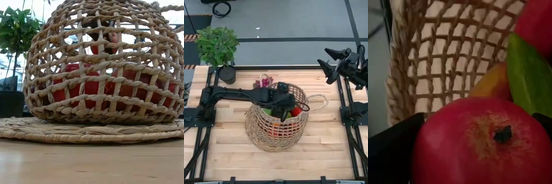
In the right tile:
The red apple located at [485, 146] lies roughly 4.2 cm from the fingertips.
